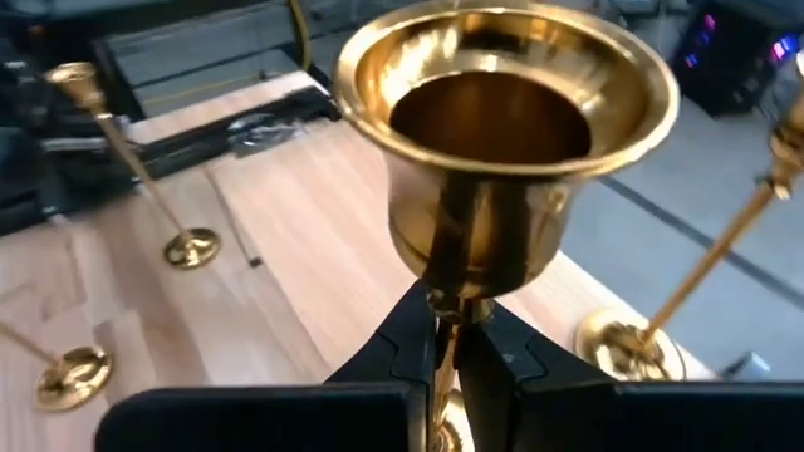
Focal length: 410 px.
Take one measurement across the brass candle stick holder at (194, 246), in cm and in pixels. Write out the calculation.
Actual span ≈ 25.3 cm
Edge pixels: (58, 66), (204, 264)
Span in pixels = √((204 - 58)² + (264 - 66)²) = 246 px
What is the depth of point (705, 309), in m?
1.300
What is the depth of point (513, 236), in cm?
6.4
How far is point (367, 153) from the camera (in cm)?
41.1
